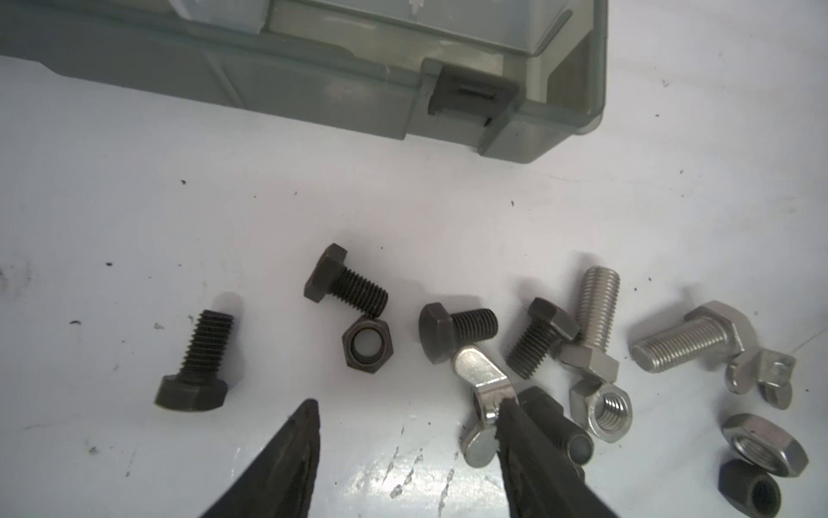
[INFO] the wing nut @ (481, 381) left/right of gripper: Right
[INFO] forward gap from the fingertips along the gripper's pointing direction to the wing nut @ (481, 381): 2.7 centimeters
